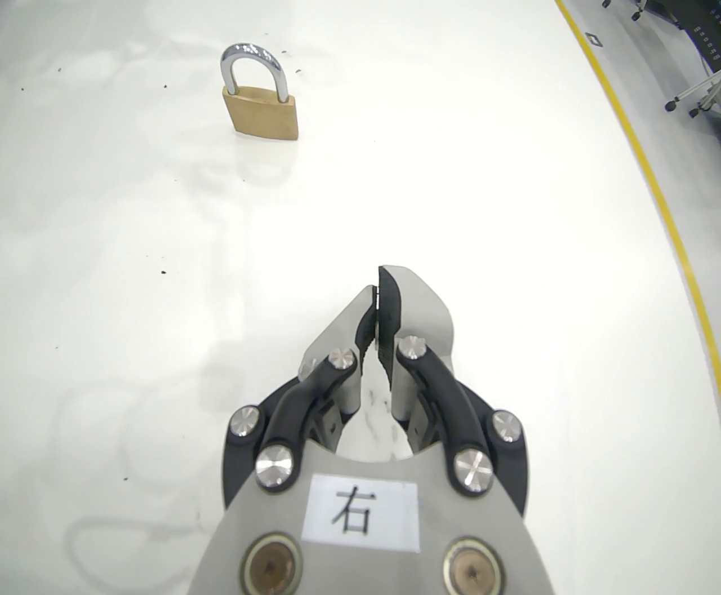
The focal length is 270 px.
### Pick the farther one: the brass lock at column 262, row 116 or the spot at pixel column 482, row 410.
the brass lock at column 262, row 116

